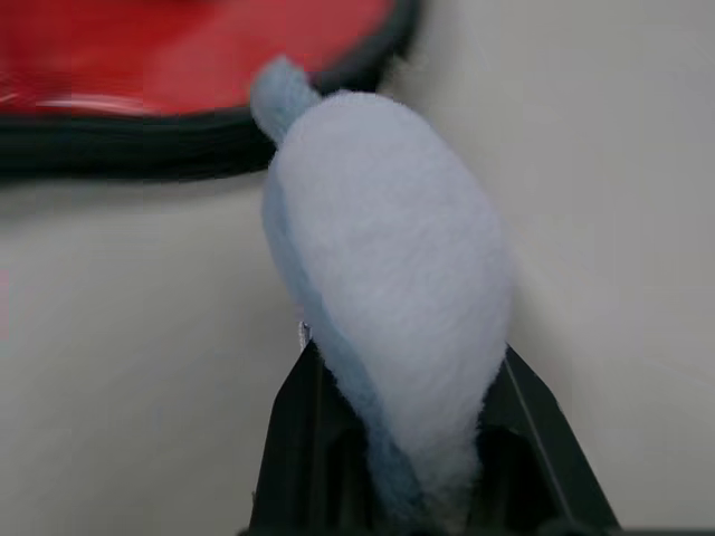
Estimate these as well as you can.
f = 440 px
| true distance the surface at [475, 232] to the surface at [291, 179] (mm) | 29 |
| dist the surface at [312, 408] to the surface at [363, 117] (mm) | 46 |
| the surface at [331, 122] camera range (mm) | 71 |
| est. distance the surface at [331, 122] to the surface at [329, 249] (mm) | 23 |
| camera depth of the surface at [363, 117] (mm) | 71 |
